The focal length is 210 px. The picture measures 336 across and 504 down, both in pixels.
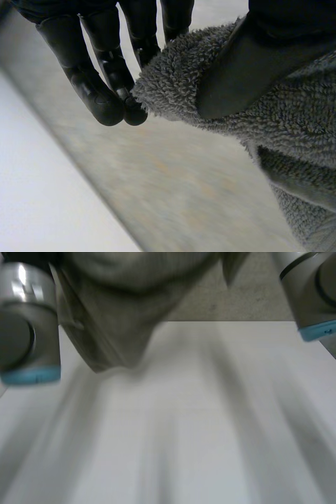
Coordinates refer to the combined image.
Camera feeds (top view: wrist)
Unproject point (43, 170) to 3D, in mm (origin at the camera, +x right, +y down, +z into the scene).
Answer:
(-380, 128, 621)

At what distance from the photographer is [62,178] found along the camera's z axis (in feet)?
2.138

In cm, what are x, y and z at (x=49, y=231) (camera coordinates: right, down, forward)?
(-28.4, 24.7, 48.7)

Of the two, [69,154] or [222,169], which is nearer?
[222,169]

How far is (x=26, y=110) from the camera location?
85.6 cm

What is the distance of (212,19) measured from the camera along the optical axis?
707 mm

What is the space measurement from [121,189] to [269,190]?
0.445 metres

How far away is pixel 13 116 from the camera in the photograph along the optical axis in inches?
29.39

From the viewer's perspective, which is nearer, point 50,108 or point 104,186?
point 104,186

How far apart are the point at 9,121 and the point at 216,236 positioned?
2.507 feet

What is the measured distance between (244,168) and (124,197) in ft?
1.271

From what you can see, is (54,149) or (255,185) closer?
(255,185)

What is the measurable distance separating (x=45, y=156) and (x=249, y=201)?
65.0cm

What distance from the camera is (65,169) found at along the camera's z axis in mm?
697

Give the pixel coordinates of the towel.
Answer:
(253, 106)

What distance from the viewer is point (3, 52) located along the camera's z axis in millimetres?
1065

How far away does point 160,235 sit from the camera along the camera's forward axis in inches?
24.03

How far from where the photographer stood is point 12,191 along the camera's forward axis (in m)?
0.493
